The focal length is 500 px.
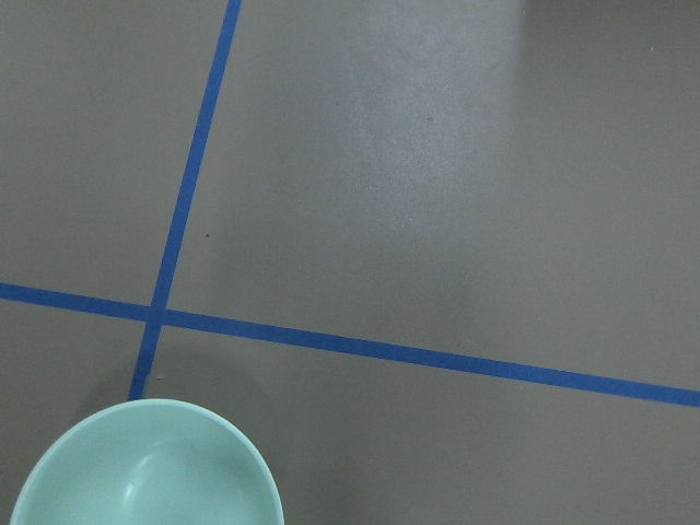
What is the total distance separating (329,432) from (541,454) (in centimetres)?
13.4

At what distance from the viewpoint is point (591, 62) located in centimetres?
37.4

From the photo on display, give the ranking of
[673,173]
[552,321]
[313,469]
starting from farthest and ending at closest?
1. [673,173]
2. [552,321]
3. [313,469]

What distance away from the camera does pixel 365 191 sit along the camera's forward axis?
34.8cm

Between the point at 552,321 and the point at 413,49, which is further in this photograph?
the point at 413,49

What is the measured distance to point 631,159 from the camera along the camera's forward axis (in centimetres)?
35.9

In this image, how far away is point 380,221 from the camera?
1.130 ft

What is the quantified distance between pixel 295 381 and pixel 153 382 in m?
0.09

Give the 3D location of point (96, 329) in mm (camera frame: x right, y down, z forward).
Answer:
(-163, 44, 324)

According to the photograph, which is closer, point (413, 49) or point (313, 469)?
point (313, 469)

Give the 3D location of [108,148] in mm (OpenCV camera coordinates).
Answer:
(-167, -78, 349)

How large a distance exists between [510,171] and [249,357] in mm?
218

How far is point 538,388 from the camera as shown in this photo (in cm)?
32.4

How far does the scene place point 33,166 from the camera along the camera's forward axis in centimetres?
34.5

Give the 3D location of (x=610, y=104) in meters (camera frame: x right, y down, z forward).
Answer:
(0.190, -0.114, 0.368)

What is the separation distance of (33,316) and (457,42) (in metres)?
0.35

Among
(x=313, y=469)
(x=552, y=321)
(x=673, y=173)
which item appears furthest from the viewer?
(x=673, y=173)

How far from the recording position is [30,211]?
0.34 metres

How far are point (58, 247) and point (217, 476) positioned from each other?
0.18 metres

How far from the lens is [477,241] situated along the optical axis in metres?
0.34

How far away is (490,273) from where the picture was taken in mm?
339

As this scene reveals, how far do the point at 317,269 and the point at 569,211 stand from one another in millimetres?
178
